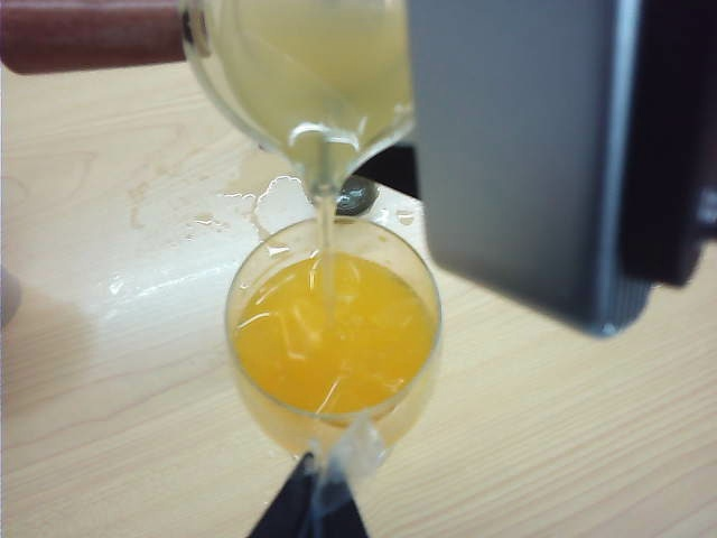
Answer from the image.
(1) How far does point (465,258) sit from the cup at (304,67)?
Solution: 84 millimeters
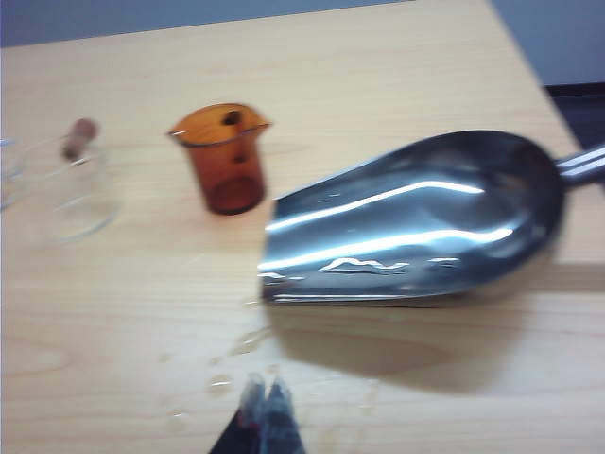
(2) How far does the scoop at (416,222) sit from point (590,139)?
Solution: 1732 millimeters
